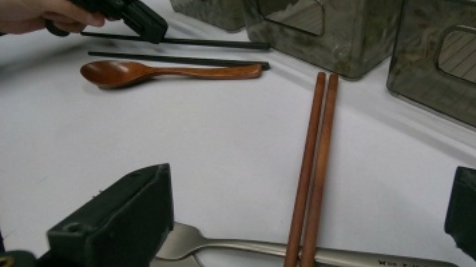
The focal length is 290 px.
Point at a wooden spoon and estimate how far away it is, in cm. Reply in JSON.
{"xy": [111, 75], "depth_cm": 28.4}
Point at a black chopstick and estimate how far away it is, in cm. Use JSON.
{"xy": [254, 46], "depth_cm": 30.2}
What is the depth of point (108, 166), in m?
0.215
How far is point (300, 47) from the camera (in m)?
0.268
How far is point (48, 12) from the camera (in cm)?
30.5
